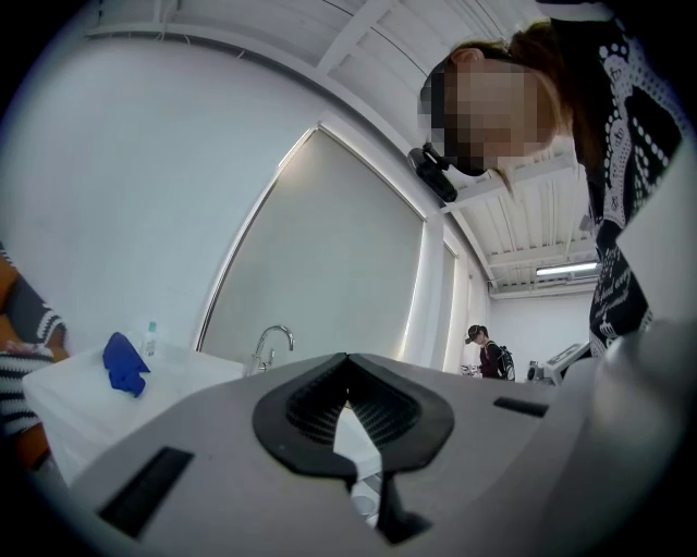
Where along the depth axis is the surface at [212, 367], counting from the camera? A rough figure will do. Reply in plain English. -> It's roughly 47 cm from the lens.
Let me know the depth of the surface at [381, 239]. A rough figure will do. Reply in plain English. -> Its depth is about 139 cm.
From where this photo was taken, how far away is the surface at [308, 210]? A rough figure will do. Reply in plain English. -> Around 102 cm.
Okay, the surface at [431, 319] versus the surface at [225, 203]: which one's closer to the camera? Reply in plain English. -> The surface at [225, 203] is in front.
